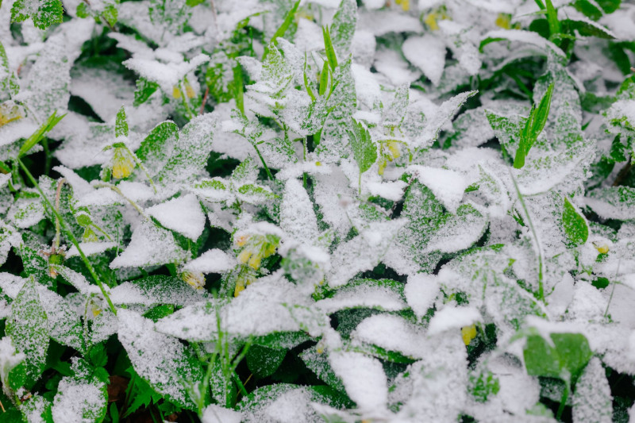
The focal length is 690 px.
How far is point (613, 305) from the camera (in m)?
0.38
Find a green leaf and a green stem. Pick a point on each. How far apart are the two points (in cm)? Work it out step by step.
Green leaf: pixel (29, 332), depth ≈ 39.4 cm
Green stem: pixel (70, 236), depth ≈ 38.4 cm
Offset in the image plane ≈ 6.0 cm
Depth offset = 39.4 - 38.4 = 1.0 cm
Total distance = √(offset in the image plane² + depth offset²) = √(6.0² + 1.0²) = 6.1 cm
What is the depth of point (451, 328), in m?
0.35
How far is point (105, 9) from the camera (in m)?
0.51
